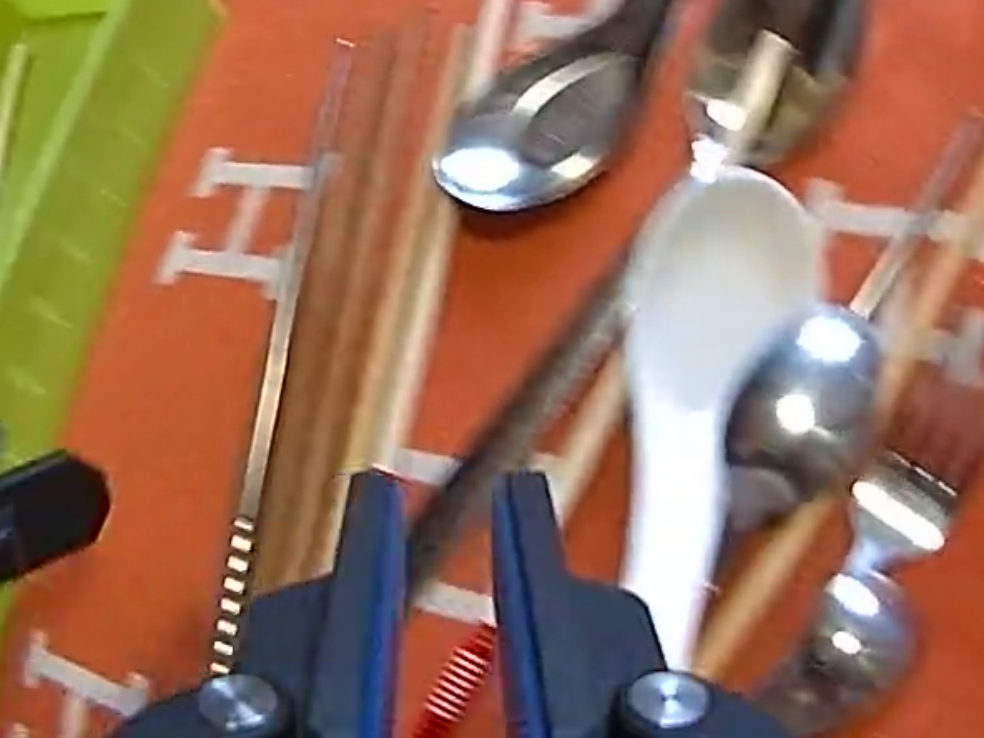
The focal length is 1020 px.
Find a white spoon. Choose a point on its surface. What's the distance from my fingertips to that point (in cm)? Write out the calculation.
Where the fingertips would meet: pixel (450, 518), depth: about 12.9 cm
White spoon: pixel (730, 251), depth: about 21.0 cm
Forward = object depth - fingertip depth = 21.0 - 12.9 = 8.1 cm
Right of the fingertips: about 6.0 cm
Down from the fingertips: about -3.4 cm
Total distance = sqrt(forward^2 + right^2 + down^2) = sqrt(8.1^2 + 6.0^2 + (-3.4)^2) = 10.6 cm
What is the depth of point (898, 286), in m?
0.205
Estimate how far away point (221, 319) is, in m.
0.275
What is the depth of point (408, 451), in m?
0.236
